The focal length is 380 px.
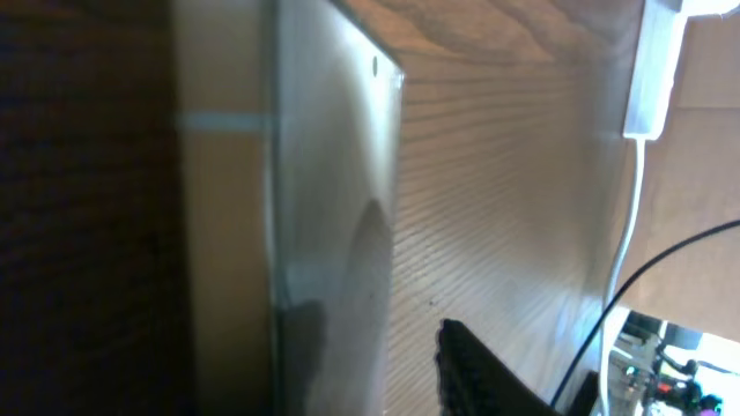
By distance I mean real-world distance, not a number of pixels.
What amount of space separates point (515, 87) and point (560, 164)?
0.093 metres

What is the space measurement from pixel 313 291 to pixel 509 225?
0.129 m

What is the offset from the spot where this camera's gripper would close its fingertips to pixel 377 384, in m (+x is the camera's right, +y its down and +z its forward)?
(0.002, 0.027, 0.034)

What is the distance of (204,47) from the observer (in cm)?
6.7

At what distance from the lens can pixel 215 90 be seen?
0.070 metres

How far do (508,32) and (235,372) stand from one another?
154mm

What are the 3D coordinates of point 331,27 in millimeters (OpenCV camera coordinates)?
(-10, -42, 86)

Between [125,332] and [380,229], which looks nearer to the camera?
[125,332]

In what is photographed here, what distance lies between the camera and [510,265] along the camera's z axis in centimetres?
20.6

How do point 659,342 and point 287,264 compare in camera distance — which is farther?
point 659,342

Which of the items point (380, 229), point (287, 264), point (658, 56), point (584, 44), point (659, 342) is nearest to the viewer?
point (287, 264)

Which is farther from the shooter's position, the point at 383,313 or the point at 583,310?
the point at 583,310

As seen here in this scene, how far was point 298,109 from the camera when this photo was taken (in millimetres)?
84

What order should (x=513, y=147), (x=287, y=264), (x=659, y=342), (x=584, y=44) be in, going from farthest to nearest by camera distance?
(x=659, y=342) > (x=584, y=44) > (x=513, y=147) > (x=287, y=264)

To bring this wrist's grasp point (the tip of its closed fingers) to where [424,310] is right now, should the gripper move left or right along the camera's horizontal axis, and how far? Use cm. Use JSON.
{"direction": "right", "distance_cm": 2.1}

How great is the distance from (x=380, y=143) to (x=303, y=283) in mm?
44

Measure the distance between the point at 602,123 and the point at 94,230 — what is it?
1.123 ft

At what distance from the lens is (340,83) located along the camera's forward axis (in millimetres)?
91

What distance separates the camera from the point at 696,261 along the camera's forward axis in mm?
695

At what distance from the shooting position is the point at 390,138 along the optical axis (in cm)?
11.0

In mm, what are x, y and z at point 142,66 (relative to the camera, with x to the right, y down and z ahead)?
(-38, -23, 61)

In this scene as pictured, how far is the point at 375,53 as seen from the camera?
9.8cm

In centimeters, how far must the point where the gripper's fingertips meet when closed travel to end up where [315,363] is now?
1.9

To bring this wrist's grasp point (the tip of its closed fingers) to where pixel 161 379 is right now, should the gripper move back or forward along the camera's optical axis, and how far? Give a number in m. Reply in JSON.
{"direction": "back", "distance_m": 0.022}

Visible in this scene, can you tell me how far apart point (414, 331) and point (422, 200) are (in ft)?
0.167

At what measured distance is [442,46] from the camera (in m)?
0.120

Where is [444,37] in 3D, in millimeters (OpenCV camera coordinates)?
(23, -55, 120)
